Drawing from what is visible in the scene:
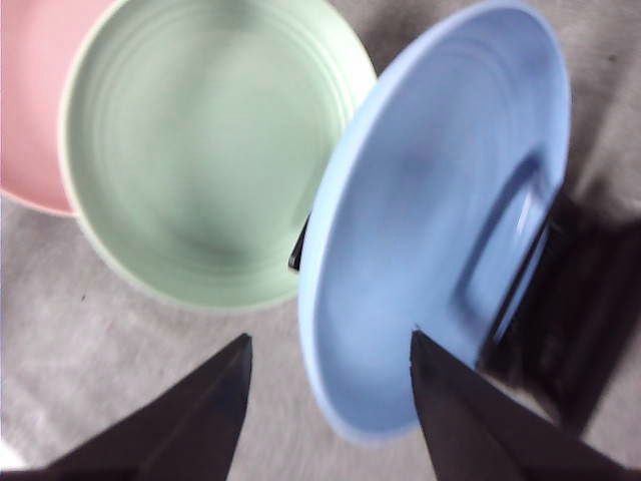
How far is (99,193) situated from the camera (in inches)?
9.49

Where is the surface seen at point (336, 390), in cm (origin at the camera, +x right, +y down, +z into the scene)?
(0.3, 5.8, 17.3)

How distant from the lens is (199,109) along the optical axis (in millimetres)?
274

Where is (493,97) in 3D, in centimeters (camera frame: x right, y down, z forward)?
(7.3, -6.3, 20.2)

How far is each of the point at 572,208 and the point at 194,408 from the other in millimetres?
244

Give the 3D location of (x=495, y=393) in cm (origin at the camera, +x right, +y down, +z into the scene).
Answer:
(3.2, 3.0, 8.8)

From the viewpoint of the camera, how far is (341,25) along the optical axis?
0.279 m

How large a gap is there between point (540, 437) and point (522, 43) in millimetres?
160

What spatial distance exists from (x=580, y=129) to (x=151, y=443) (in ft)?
1.040

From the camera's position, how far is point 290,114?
302 millimetres

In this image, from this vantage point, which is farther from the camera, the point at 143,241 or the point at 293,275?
the point at 293,275

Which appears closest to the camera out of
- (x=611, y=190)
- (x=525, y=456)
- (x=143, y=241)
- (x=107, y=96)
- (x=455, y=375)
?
(x=525, y=456)

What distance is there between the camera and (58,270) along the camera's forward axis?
1.415 feet

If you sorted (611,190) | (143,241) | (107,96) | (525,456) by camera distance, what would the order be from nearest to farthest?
(525,456), (107,96), (143,241), (611,190)

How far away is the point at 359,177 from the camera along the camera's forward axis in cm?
16.1

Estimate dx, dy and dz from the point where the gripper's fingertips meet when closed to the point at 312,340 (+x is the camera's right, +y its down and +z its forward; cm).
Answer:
(-0.6, 0.4, 2.8)

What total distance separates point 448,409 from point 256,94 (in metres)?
0.245

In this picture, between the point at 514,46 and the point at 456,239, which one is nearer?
the point at 514,46

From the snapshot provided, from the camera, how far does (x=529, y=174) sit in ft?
0.808

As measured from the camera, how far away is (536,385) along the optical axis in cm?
26.4

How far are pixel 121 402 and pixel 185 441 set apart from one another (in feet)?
1.149

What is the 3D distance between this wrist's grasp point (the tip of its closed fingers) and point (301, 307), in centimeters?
2.9

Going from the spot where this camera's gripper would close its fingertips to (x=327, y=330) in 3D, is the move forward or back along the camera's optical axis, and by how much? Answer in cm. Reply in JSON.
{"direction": "forward", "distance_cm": 4.5}

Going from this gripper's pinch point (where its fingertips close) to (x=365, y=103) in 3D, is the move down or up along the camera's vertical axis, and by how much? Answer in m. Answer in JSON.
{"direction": "up", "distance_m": 0.072}

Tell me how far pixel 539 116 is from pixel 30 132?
344 millimetres

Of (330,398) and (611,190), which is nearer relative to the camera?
(330,398)

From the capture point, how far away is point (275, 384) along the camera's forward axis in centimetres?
33.7
